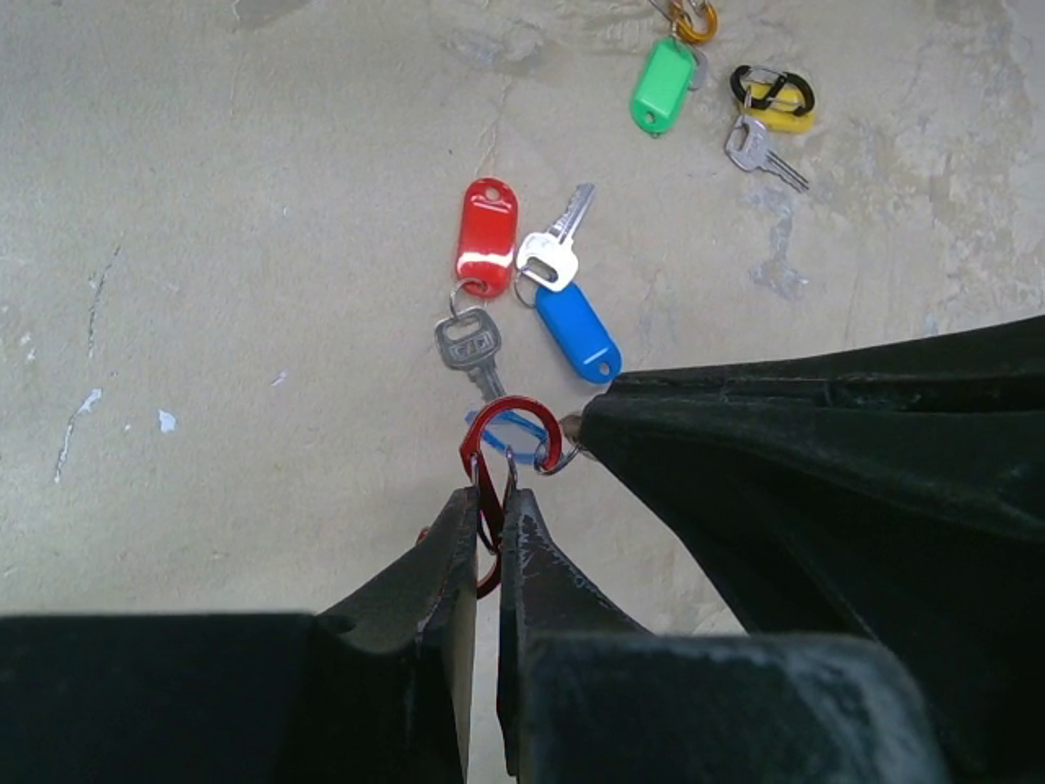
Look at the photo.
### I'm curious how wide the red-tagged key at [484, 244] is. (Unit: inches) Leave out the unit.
0.8

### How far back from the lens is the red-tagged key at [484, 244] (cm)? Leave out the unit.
24.7

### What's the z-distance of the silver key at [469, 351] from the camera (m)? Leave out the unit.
0.244

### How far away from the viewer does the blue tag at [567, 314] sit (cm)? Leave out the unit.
25.7

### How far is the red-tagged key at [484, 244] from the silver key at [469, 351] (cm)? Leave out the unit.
4.2

